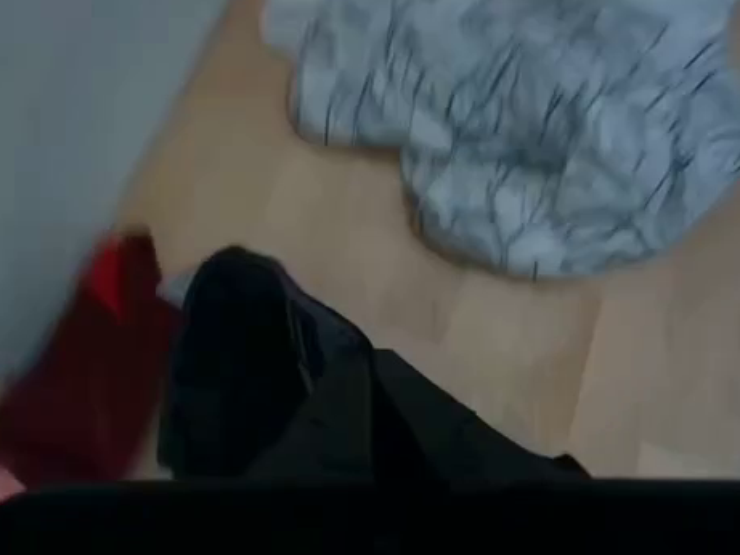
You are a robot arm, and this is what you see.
Operator: Guess how far the surface at (248, 214) is from the lens. Tell me briefly.
Robot: Close to 31cm.
Operator: depth from camera for the surface at (321, 50)
Tell me briefly.
Robot: 31cm.
Operator: Of the two, the surface at (69, 95) and the surface at (31, 464), which is closest to the camera? Tell me briefly.
Robot: Closer: the surface at (31, 464)
Operator: Estimate depth: the surface at (384, 225). Tell me briefly.
Robot: Roughly 32cm from the viewpoint.
Operator: Distance from camera to the surface at (378, 289) minus distance to the surface at (150, 334): what is it? Tell me briefly.
Robot: That's about 4cm.
Operator: how far is the surface at (384, 225) from the surface at (321, 50) in real life
Tell me briefly.
Robot: Roughly 11cm.
